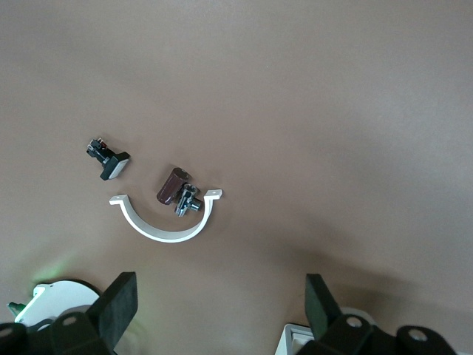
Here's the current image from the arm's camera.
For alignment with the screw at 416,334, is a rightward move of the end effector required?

Yes

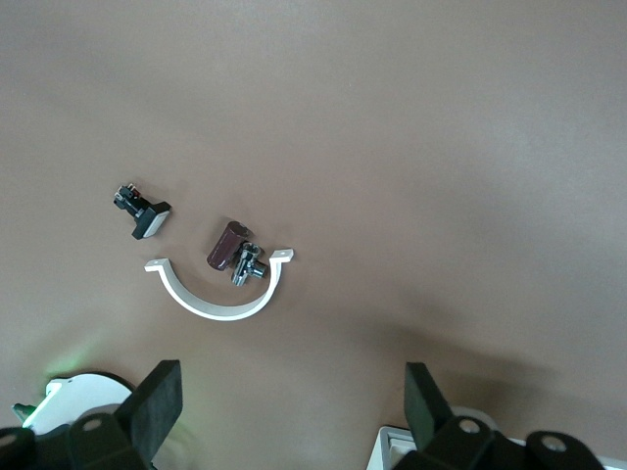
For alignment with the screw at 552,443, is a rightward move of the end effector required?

Yes

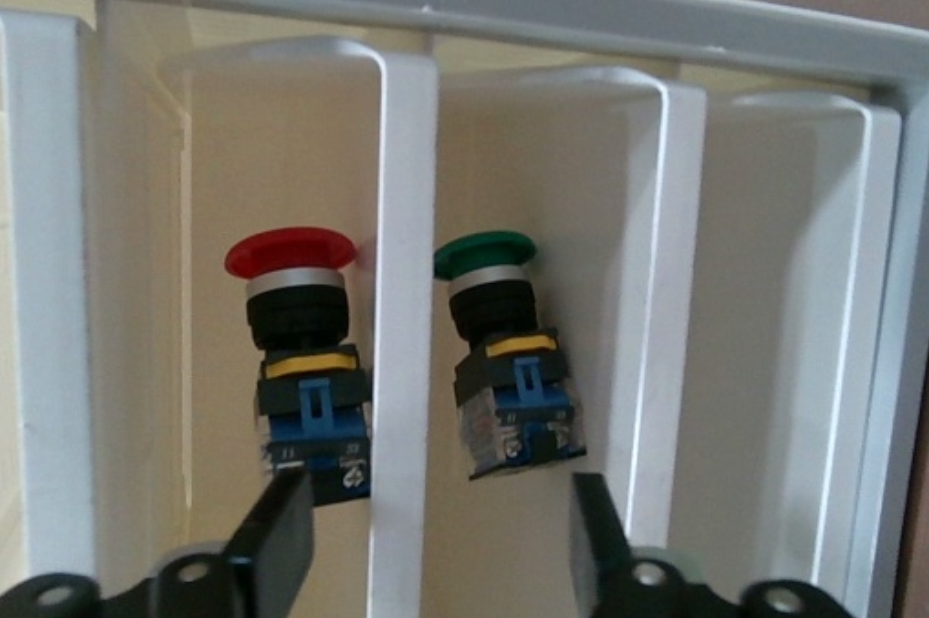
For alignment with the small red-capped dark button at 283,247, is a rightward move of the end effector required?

No

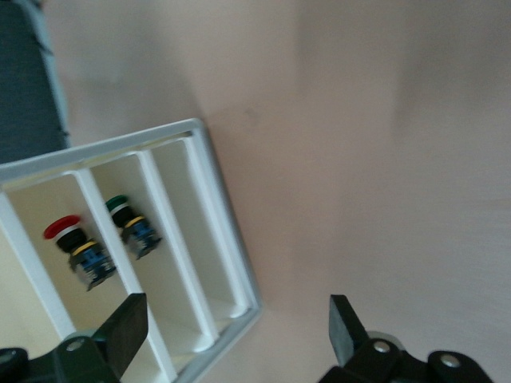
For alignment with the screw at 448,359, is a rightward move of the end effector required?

Yes

